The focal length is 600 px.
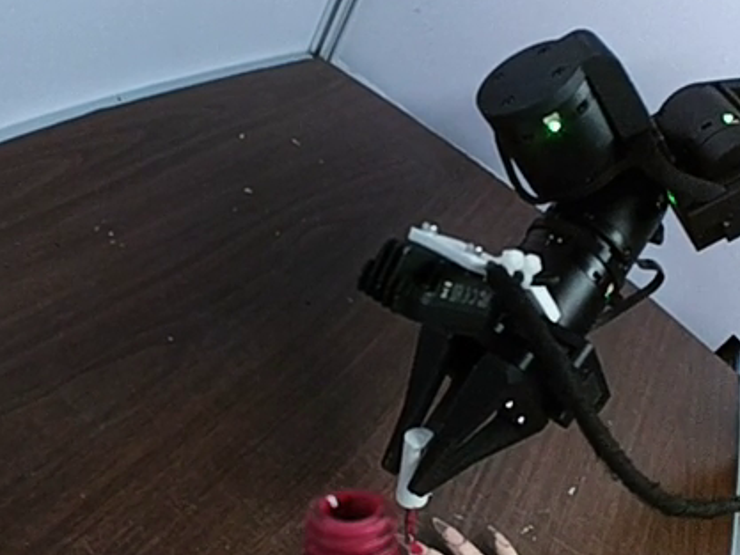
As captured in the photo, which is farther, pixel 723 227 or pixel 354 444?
pixel 354 444

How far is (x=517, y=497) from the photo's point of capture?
39.0 centimetres

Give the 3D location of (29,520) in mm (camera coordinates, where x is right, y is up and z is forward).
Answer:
(-169, -121, 247)

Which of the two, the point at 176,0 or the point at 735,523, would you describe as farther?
the point at 176,0

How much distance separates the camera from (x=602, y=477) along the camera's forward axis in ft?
1.427

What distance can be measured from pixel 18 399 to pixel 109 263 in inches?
4.94

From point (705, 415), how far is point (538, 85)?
482 millimetres

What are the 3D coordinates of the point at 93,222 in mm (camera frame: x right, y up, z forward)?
(-203, 41, 405)

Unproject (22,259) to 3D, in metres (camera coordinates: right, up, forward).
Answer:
(-0.233, 0.013, 0.355)

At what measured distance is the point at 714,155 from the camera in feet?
0.807

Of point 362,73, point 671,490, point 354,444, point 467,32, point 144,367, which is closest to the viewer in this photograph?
point 144,367

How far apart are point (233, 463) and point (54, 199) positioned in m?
0.245

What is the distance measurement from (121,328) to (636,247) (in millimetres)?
306

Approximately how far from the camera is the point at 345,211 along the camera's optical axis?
544 mm

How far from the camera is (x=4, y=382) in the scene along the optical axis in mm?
292

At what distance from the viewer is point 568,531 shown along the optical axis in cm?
38.4

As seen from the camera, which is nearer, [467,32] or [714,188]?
[714,188]

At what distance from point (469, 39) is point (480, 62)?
0.034 metres

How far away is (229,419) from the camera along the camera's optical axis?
0.343 meters

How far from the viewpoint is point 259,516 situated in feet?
1.007

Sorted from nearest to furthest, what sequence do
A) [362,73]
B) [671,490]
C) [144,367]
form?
[144,367] → [671,490] → [362,73]

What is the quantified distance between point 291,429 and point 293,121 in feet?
1.238

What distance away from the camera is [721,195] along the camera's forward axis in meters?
0.248
